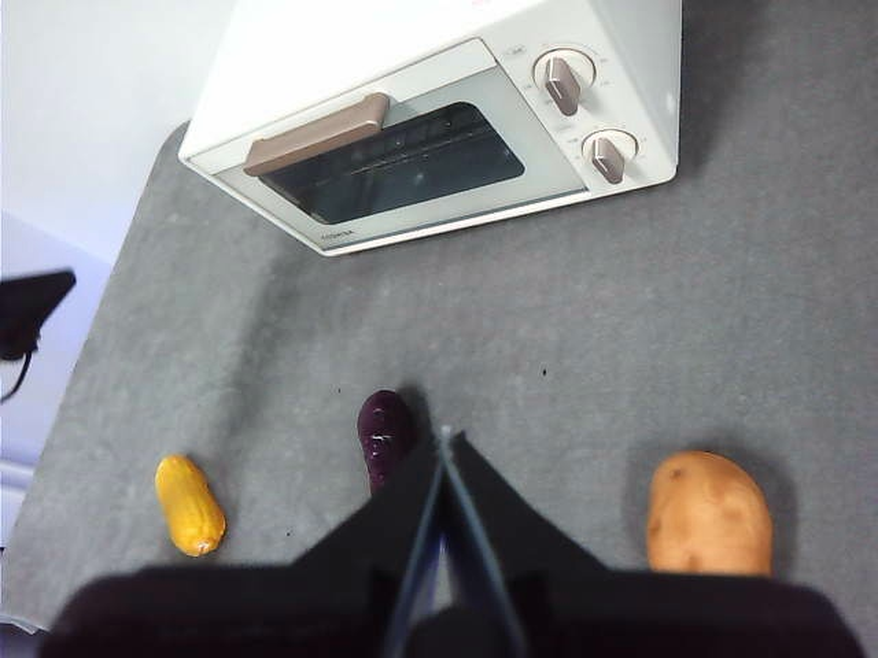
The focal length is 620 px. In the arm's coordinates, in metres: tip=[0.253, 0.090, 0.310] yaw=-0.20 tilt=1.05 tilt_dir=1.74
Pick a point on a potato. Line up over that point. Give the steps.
Potato: at (708, 527)
Going straight down, the gripper lands at: (729, 623)
Error right in the image ≈ 0.010 m (measured parallel to the ground, though from here the point appears left of the landing spot)
Error up in the image ≈ 0.039 m
Image right, in the arm's axes = (cos(yaw), sin(yaw)) = (cos(-0.20), sin(-0.20)) = (0.980, -0.199)
Image up, in the arm's axes = (-sin(yaw), cos(yaw)) = (0.199, 0.980)
Move = error right * image right + error up * image up = 0.010 * (0.980, -0.199) + 0.039 * (0.199, 0.980) = (0.018, 0.036) m
Goal = tip + move = (0.253, 0.090) + (0.018, 0.036) = (0.271, 0.126) m
Length of the move = sqrt(0.018^2 + 0.036^2) = 0.040 m
Lined up before moving (within 0.02 m)? 0.040 >= 0.02, so no
